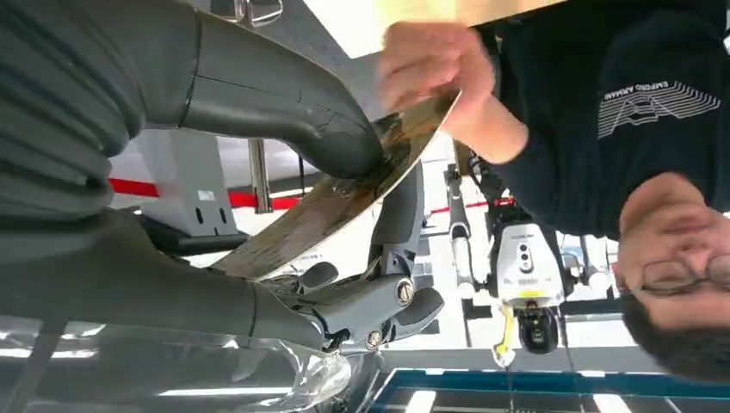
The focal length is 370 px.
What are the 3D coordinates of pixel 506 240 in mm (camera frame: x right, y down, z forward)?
(637, 143, 1684)

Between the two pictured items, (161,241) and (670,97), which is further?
(161,241)

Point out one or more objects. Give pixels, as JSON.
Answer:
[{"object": "card", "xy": [344, 194]}]

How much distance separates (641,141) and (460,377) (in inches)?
142.80

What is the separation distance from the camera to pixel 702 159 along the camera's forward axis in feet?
1.65

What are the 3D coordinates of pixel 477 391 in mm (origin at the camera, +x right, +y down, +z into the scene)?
(1027, 1687, 3408)

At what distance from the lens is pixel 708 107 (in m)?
0.50

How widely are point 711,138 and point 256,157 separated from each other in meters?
1.33

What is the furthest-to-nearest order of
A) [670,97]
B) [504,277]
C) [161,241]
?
[504,277] → [161,241] → [670,97]

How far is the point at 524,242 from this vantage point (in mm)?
1650

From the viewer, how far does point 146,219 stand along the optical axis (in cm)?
105.6

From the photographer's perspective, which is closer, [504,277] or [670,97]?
[670,97]

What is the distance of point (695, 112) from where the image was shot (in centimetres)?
50.7

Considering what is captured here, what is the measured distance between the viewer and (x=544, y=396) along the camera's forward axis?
3.18m

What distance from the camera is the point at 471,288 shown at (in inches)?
69.66

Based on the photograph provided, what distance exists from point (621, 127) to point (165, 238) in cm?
103.0

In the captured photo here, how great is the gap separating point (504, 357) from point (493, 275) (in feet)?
1.19

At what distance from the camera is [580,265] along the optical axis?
1.64m
